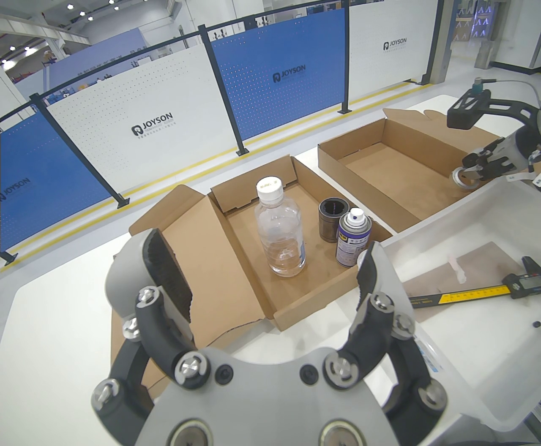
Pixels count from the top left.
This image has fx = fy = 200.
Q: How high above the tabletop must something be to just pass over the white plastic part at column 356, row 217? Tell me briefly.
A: Its top is 113 mm up.
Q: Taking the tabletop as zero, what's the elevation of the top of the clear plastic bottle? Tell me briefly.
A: It reaches 183 mm.
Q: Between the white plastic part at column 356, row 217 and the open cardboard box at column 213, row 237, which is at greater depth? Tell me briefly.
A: The open cardboard box is further away.
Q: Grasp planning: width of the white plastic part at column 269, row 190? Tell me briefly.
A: 30 mm, roughly.
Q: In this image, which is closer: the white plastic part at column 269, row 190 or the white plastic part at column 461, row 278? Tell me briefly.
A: The white plastic part at column 269, row 190 is in front.
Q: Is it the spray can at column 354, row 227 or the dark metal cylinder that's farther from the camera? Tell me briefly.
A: The dark metal cylinder, it's more distant.
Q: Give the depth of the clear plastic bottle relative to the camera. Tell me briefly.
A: About 252 mm from the camera.
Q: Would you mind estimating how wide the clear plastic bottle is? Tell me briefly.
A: That'd be about 57 mm.
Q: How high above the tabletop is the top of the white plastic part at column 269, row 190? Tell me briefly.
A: It reaches 184 mm.
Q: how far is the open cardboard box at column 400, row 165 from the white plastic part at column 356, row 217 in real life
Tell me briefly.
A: Roughly 323 mm.
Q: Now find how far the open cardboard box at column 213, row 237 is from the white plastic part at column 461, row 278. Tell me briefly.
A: Approximately 406 mm.
